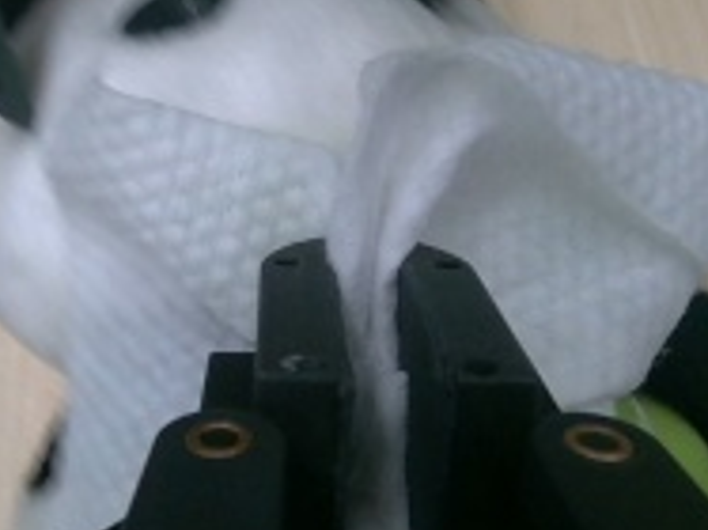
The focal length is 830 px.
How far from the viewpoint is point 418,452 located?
0.279ft

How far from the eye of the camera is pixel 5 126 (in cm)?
14.9

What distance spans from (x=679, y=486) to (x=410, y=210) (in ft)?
0.167

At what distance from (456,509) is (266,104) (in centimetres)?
7.9

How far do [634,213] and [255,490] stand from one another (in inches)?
3.33

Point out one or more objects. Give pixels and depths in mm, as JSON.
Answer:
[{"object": "white wipe", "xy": [531, 172], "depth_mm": 117}]

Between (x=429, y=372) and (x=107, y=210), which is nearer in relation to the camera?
(x=429, y=372)

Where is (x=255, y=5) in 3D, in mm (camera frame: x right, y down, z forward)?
(-19, -49, 152)

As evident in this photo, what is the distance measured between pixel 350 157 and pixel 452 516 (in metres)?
0.055

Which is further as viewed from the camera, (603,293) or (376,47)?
(376,47)

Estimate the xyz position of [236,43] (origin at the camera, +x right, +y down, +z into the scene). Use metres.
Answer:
(-0.022, -0.040, 0.148)

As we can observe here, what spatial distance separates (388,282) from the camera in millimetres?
103

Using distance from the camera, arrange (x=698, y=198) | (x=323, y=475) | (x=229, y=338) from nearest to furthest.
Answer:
(x=323, y=475) → (x=229, y=338) → (x=698, y=198)

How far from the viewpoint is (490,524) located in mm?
77

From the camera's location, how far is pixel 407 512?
9.0cm

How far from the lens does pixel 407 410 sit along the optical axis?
0.090 m

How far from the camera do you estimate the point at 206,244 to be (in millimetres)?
113

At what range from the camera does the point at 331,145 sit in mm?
127
